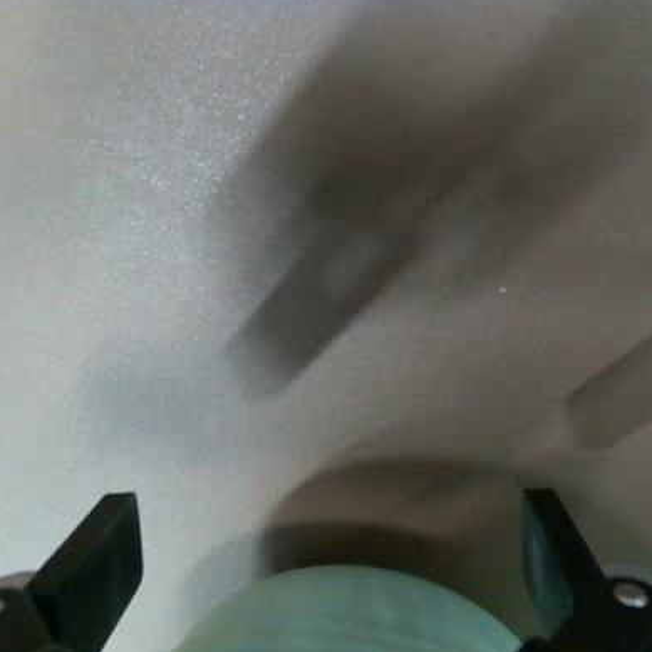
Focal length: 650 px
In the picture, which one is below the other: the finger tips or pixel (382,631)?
pixel (382,631)
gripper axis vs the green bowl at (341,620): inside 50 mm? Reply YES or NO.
YES
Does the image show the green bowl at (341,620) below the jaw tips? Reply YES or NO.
YES
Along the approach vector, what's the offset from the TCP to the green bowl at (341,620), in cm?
0.7 cm
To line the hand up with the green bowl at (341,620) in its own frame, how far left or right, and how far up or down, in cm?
0.1 cm right and 3.9 cm down
